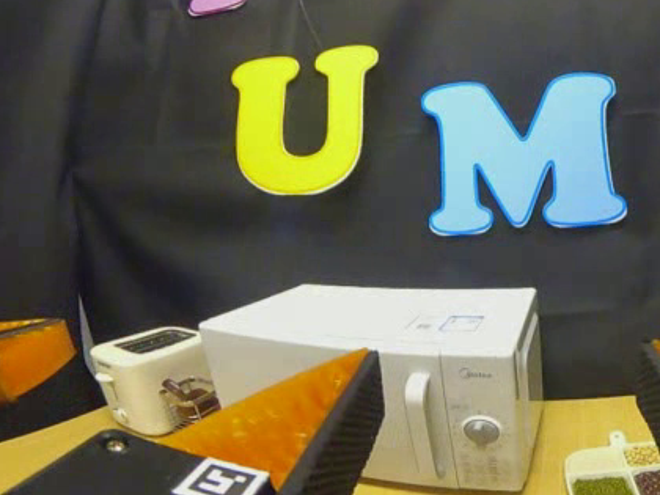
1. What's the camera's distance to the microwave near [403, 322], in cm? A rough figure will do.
63 centimetres.
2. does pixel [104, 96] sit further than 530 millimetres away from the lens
Yes.
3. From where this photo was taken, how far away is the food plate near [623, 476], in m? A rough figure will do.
0.48 metres.
